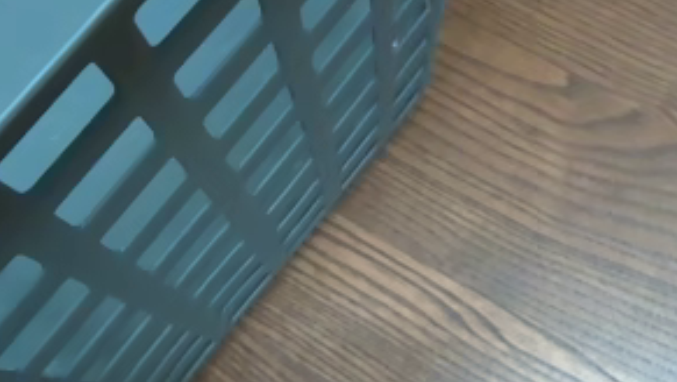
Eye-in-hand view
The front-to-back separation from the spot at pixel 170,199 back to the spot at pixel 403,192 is 184 mm.
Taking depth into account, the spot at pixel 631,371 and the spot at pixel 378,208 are 142 mm apart.
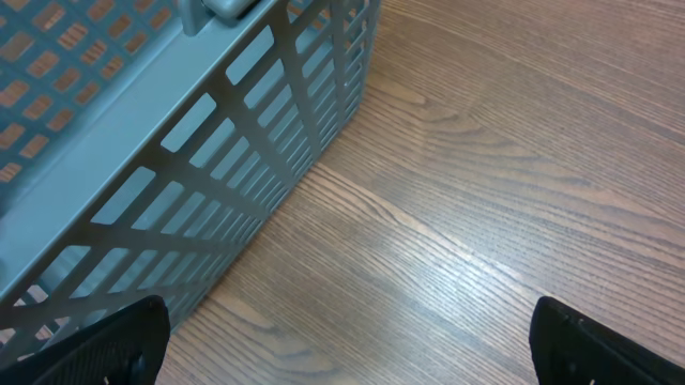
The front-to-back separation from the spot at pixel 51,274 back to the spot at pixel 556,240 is 214 mm.
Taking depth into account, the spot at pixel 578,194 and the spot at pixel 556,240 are 54 mm apart.
